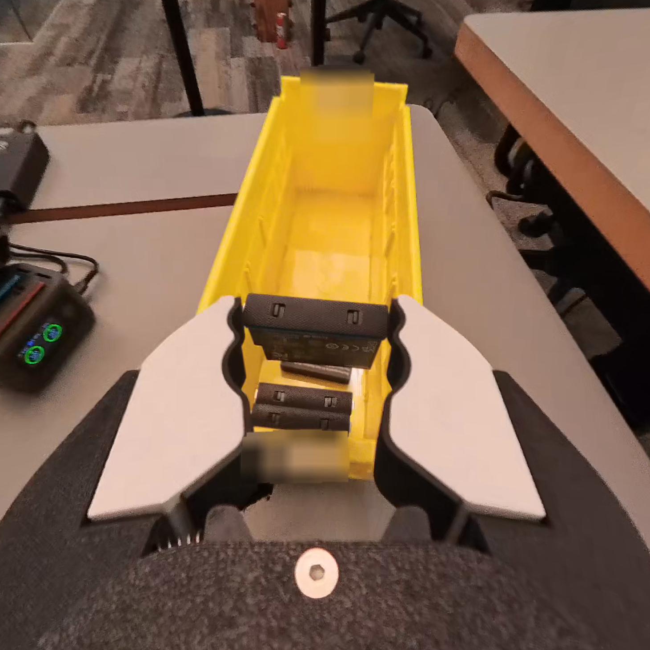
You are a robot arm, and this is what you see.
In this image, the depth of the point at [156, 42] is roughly 2124 millimetres.
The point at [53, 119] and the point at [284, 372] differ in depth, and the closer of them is the point at [284, 372].
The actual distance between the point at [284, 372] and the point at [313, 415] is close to 71 millimetres.
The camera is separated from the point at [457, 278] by 318 millimetres.
